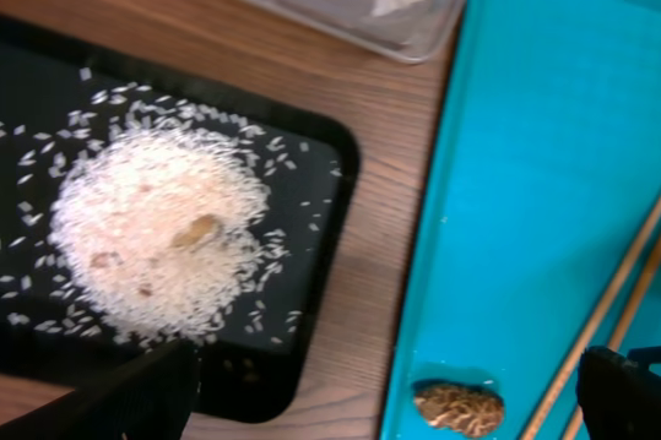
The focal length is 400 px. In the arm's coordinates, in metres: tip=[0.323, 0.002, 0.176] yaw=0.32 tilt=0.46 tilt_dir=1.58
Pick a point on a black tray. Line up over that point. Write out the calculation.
Black tray: pixel (47, 61)
Spot straight below the gripper: (349, 264)
Error right in the picture: about -0.185 m
Error up in the picture: about 0.126 m
Picture right, in the arm's axes = (cos(yaw), sin(yaw)) = (cos(0.32), sin(0.32)) = (0.949, 0.315)
Picture up, in the arm's axes = (-sin(yaw), cos(yaw)) = (-0.315, 0.949)
Move = error right * picture right + error up * picture up = -0.185 * (0.949, 0.315) + 0.126 * (-0.315, 0.949) = (-0.215, 0.061) m
Target = tip + move = (0.323, 0.002) + (-0.215, 0.061) = (0.108, 0.063) m
Distance to move = sqrt((-0.215)^2 + 0.061^2) = 0.223 m
Lined up before moving (within 0.02 m)? 0.223 >= 0.02, so no
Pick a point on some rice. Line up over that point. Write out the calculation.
Rice: pixel (166, 180)
Spot straight below the gripper: (349, 264)
Error right in the picture: about -0.116 m
Error up in the picture: about 0.055 m
Picture right, in the arm's axes = (cos(yaw), sin(yaw)) = (cos(0.32), sin(0.32)) = (0.949, 0.315)
Picture up, in the arm's axes = (-sin(yaw), cos(yaw)) = (-0.315, 0.949)
Move = error right * picture right + error up * picture up = -0.116 * (0.949, 0.315) + 0.055 * (-0.315, 0.949) = (-0.127, 0.016) m
Target = tip + move = (0.323, 0.002) + (-0.127, 0.016) = (0.196, 0.018) m
Distance to move = sqrt((-0.127)^2 + 0.016^2) = 0.128 m
Lined up before moving (within 0.02 m)? 0.128 >= 0.02, so no
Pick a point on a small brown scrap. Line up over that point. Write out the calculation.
Small brown scrap: pixel (460, 408)
Spot straight below the gripper: (349, 264)
Error right in the picture: about 0.072 m
Error up in the picture: about -0.093 m
Picture right, in the arm's axes = (cos(yaw), sin(yaw)) = (cos(0.32), sin(0.32)) = (0.949, 0.315)
Picture up, in the arm's axes = (-sin(yaw), cos(yaw)) = (-0.315, 0.949)
Move = error right * picture right + error up * picture up = 0.072 * (0.949, 0.315) + (-0.093) * (-0.315, 0.949) = (0.098, -0.066) m
Target = tip + move = (0.323, 0.002) + (0.098, -0.066) = (0.421, -0.064) m
Distance to move = sqrt(0.098^2 + (-0.066)^2) = 0.118 m
Lined up before moving (within 0.02 m)? 0.118 >= 0.02, so no
